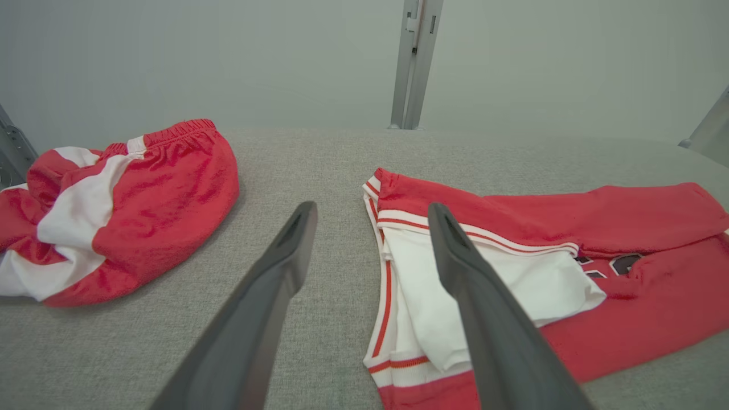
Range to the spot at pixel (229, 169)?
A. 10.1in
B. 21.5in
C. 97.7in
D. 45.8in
A. 10.1in
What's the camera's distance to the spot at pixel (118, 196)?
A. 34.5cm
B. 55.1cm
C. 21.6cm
C. 21.6cm
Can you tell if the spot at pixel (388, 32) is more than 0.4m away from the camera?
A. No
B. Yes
B. Yes
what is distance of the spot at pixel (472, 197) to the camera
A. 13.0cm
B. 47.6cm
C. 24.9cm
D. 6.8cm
C. 24.9cm
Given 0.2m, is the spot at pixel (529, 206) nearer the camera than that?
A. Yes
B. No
B. No
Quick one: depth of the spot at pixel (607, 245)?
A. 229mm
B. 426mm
A. 229mm
